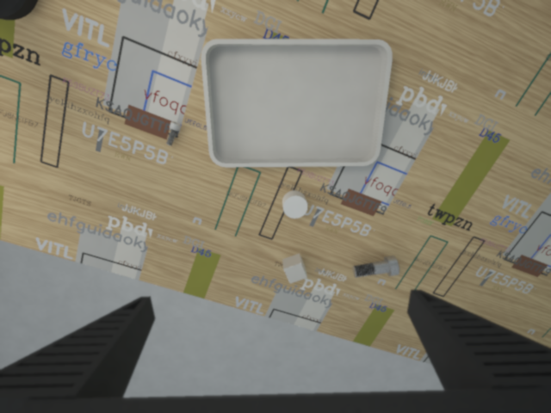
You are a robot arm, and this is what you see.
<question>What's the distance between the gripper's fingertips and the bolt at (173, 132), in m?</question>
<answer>It's 0.326 metres.</answer>
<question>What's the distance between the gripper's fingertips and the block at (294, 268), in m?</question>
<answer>It's 0.332 metres.</answer>
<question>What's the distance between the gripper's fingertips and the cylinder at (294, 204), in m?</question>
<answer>It's 0.298 metres.</answer>
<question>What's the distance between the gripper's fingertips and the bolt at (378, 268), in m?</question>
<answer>It's 0.374 metres.</answer>
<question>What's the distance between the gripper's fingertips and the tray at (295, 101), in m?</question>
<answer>It's 0.314 metres.</answer>
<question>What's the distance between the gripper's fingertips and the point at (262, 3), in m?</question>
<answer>It's 0.351 metres.</answer>
